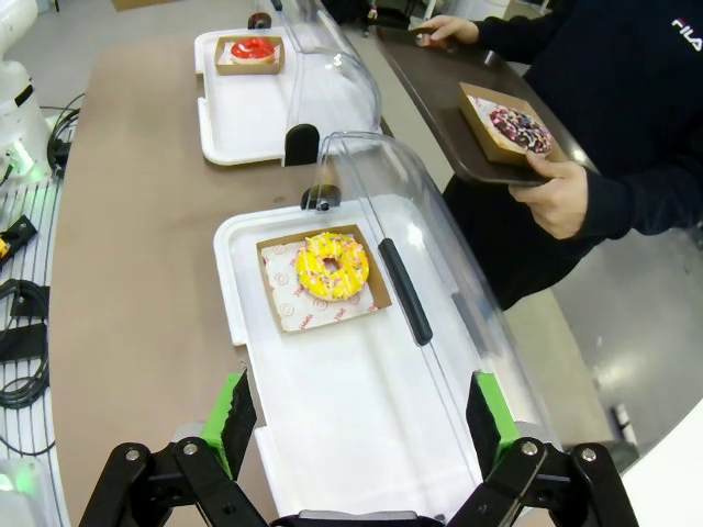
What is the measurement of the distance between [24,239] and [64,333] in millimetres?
364

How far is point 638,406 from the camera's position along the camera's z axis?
152.8 cm

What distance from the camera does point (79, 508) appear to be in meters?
0.317

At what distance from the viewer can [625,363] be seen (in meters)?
1.642

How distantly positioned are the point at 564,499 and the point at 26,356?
735mm

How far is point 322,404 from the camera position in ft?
1.443

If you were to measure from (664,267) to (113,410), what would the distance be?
2.956 metres

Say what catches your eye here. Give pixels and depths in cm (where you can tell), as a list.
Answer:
- red donut (252, 49): 72.7 cm
- dark serving tray (434, 93)
- purple-sprinkled donut (514, 126): 47.2 cm
- yellow sprinkled donut (332, 265): 50.5 cm

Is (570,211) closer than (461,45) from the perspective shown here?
Yes

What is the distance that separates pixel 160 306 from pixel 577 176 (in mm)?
527

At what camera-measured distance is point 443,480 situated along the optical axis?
1.367 ft

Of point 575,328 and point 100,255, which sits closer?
point 100,255

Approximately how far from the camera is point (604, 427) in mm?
1418

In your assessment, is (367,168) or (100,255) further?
(100,255)

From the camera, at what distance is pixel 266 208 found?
1.871 feet

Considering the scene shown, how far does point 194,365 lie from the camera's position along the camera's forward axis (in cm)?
43.7

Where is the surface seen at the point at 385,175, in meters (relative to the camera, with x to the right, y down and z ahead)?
(0.036, -0.104, 0.419)

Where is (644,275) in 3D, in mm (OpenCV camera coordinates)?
(1825, 23, 2008)
